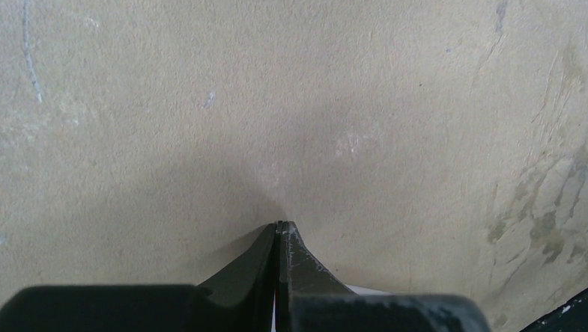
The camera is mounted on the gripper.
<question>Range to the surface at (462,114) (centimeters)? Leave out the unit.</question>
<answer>17.0</answer>
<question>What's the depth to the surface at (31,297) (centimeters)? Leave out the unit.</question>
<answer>3.4</answer>
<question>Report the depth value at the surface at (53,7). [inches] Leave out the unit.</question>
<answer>4.2</answer>
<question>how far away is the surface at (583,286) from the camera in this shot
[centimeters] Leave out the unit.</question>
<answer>25.6</answer>
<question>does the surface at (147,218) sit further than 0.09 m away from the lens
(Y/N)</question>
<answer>Y.</answer>
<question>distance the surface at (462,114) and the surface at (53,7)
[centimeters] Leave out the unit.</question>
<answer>18.1</answer>
